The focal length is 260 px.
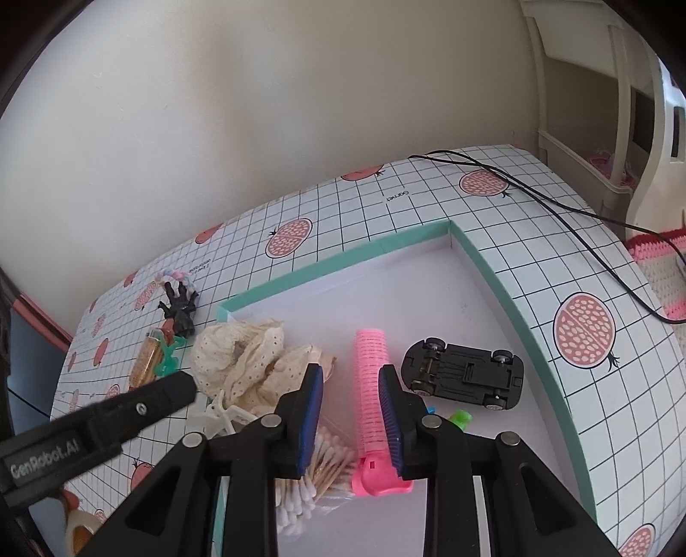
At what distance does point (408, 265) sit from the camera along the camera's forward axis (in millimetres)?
226

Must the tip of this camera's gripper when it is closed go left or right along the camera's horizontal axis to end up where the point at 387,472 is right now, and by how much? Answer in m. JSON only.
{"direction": "right", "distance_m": 0.018}

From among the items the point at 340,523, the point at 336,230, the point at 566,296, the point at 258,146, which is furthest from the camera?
the point at 258,146

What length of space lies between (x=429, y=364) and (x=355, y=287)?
10.5 cm

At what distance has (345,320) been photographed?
21.3cm

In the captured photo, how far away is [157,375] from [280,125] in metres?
0.404

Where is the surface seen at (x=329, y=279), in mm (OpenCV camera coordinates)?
(-17, -18, 236)

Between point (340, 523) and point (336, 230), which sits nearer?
point (340, 523)

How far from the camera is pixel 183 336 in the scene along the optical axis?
25.9 centimetres

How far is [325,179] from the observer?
425 millimetres

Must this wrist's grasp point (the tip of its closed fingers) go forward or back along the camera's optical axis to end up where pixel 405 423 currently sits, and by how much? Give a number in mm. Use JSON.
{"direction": "back", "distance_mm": 51}

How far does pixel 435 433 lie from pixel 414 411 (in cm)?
1.4

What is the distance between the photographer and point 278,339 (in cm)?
18.6

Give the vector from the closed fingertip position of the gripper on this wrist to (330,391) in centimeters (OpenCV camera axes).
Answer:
(-1.4, 2.9, 5.0)

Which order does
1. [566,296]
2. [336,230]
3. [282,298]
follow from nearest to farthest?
[566,296] → [282,298] → [336,230]

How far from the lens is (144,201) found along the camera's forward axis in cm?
40.9

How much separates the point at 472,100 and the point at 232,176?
1.431 feet

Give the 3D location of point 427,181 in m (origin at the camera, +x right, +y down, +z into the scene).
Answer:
(0.102, -0.152, 0.304)

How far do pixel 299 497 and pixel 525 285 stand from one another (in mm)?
221

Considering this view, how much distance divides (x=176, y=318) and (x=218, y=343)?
0.429ft

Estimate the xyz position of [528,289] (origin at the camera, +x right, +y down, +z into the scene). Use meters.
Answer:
(0.146, -0.008, 0.178)

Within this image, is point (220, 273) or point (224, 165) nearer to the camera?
point (220, 273)

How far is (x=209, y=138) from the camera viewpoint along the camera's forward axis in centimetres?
34.3

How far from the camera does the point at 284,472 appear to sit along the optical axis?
6.5 centimetres

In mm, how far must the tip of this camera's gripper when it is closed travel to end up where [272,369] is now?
65

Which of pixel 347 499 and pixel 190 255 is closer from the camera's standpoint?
pixel 347 499

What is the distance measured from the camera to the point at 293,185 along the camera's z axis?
430mm
